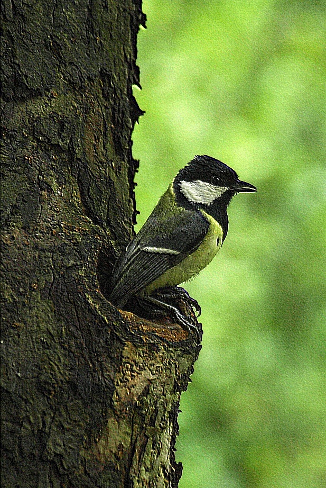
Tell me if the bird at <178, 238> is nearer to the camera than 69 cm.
Yes

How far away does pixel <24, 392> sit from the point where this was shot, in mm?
319 mm

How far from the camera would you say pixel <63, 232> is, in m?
0.346 m

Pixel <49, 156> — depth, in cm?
35.5 cm

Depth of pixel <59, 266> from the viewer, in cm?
33.8 cm

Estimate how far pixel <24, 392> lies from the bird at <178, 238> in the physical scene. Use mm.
117 mm

